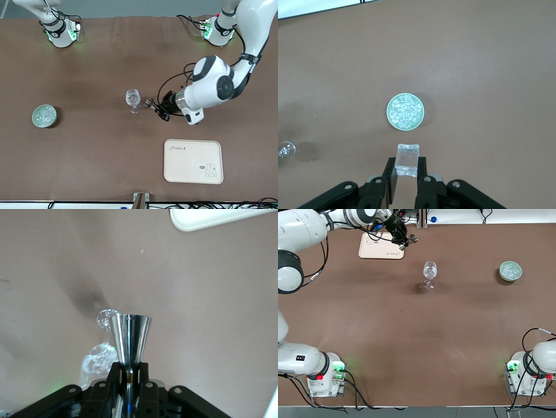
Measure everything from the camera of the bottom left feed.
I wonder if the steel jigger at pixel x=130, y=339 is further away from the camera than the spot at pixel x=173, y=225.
no

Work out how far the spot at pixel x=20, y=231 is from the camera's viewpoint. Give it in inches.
Estimated at 12.0 inches.

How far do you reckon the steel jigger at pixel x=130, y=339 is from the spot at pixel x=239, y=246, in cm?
Straight line: 31.2 centimeters.

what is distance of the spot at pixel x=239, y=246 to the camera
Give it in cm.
Close to 32.4 centimeters.

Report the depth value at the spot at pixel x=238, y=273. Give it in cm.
Estimated at 35.9 centimeters.

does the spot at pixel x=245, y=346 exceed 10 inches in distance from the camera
yes

